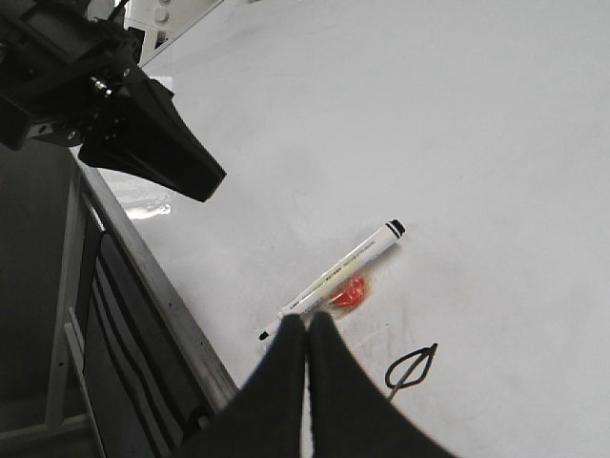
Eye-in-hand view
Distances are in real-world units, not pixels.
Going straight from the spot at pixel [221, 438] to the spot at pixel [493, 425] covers 0.26 metres.
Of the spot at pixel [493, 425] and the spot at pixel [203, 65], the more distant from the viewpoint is the spot at pixel [203, 65].
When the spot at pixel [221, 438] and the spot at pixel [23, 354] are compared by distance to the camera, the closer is the spot at pixel [221, 438].
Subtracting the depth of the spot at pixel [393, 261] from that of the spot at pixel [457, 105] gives 0.06 metres.
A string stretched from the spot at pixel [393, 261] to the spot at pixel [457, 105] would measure 0.17 metres.
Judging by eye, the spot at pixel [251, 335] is 0.38 metres from the camera.
